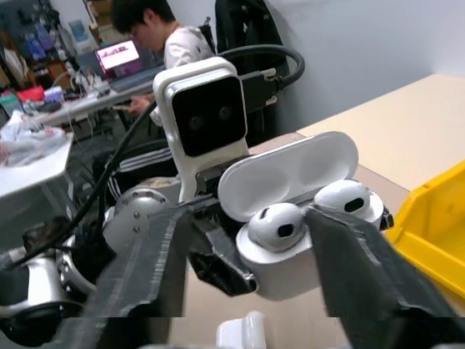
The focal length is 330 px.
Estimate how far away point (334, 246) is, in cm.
8.2
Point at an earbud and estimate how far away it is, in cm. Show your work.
Pixel: (276, 229)
Edge pixels: (277, 204), (277, 251)
Apparent span = 251 - 204 = 47 px
Actual span ≈ 1.8 cm
Distance = focal length × actual span / apparent span = 330 × 1.8 / 47 = 12.6 cm
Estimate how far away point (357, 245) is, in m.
0.071
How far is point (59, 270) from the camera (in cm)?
28.9
